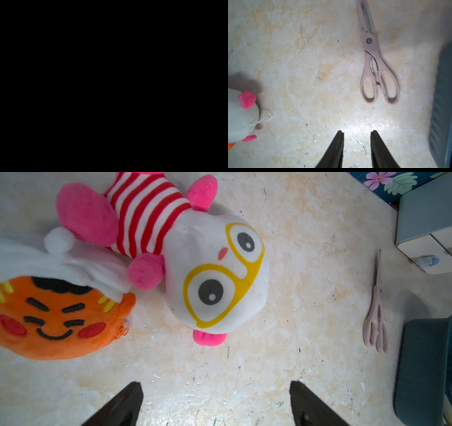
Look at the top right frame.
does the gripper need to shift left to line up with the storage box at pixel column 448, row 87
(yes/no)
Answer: no
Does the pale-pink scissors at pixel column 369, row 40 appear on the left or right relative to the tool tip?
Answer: right
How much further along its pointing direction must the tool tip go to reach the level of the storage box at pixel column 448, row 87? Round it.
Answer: 5 cm
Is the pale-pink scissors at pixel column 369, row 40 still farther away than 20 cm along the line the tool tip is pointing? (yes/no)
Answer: no
